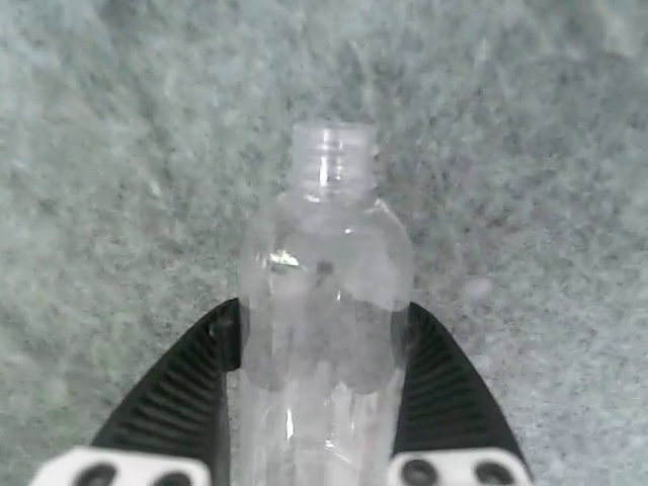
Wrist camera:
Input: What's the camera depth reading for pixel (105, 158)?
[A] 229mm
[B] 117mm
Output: [B] 117mm
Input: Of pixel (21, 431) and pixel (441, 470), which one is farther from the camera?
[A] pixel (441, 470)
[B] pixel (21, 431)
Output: [B] pixel (21, 431)
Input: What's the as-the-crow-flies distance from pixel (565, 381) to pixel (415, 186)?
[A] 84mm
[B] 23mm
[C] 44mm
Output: [A] 84mm
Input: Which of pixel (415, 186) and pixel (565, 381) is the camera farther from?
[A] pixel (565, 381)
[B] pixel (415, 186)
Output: [A] pixel (565, 381)
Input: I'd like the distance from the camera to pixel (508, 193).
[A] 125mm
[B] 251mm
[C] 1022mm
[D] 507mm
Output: [A] 125mm
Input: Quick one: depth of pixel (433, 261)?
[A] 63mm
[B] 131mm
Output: [B] 131mm
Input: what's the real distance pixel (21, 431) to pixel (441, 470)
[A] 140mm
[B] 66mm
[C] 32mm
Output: [A] 140mm
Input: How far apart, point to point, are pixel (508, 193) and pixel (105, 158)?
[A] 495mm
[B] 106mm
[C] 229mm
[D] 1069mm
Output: [B] 106mm
